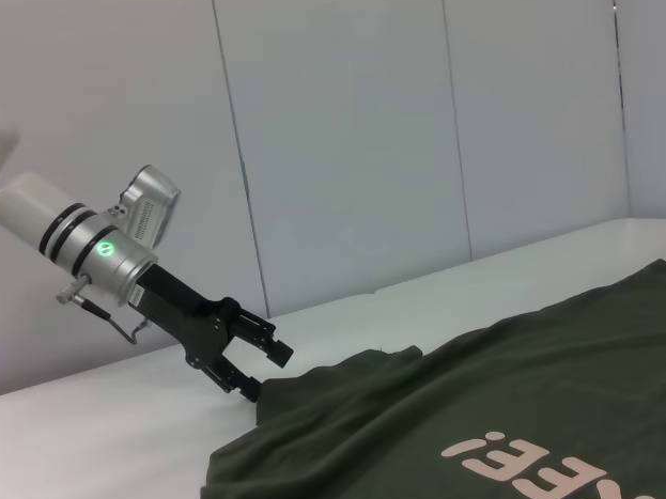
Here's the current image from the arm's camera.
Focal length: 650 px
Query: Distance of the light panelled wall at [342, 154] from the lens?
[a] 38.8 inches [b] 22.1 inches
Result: a
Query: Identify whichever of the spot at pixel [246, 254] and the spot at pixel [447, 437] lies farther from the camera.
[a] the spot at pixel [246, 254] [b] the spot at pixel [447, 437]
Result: a
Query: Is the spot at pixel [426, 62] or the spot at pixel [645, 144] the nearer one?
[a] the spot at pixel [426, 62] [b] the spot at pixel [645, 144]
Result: a
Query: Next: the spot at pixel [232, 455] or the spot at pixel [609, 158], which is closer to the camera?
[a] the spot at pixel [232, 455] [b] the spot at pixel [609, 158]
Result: a
